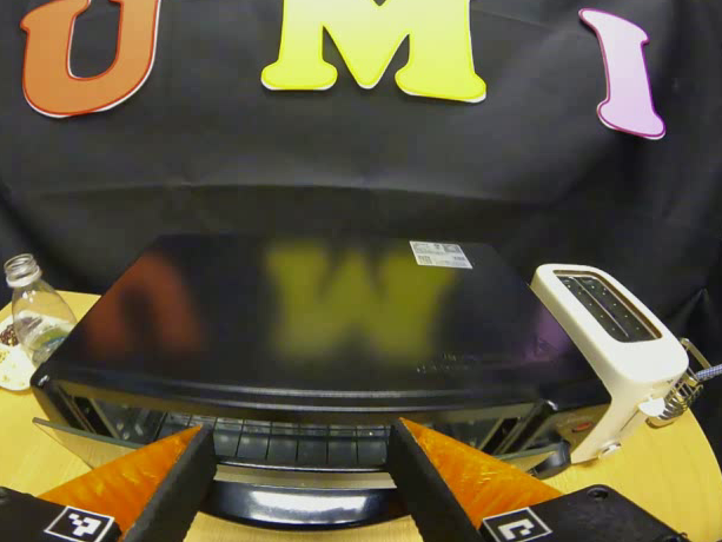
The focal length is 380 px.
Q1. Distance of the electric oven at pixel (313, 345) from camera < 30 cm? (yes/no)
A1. Yes.

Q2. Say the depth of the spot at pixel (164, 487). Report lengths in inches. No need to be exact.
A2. 3 in from the camera.

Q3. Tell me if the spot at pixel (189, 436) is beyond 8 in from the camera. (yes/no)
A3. No.

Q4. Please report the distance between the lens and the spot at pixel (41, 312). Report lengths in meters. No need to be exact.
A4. Somewhere near 0.22 m.

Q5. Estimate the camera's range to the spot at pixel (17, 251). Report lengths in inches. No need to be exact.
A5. Close to 20 in.

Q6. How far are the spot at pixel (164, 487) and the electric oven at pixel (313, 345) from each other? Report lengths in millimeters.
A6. Around 112 mm.

